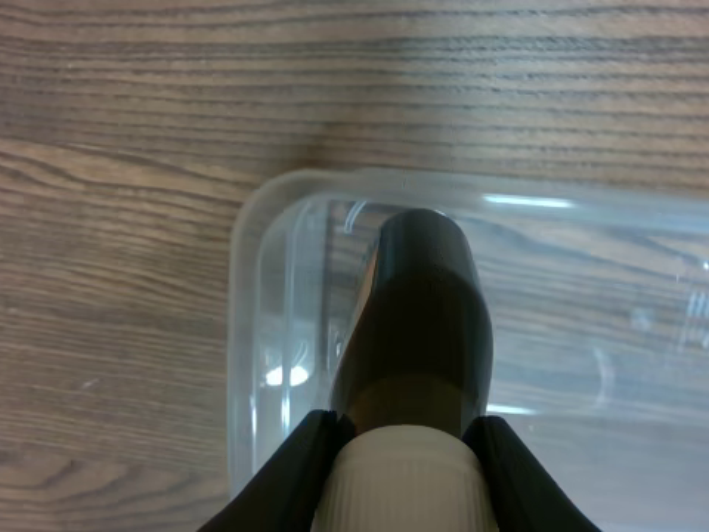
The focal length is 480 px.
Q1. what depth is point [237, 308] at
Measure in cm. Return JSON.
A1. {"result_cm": 22.9}

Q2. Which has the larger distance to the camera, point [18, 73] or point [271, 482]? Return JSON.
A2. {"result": "point [18, 73]"}

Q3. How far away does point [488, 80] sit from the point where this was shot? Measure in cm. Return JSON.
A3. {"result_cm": 18.9}

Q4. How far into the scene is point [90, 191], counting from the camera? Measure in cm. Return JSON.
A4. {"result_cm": 21.8}

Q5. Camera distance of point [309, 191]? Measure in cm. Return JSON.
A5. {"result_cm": 21.0}

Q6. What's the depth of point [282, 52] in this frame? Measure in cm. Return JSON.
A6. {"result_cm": 19.4}

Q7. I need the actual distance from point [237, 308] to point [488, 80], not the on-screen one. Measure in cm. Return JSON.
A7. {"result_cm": 14.9}

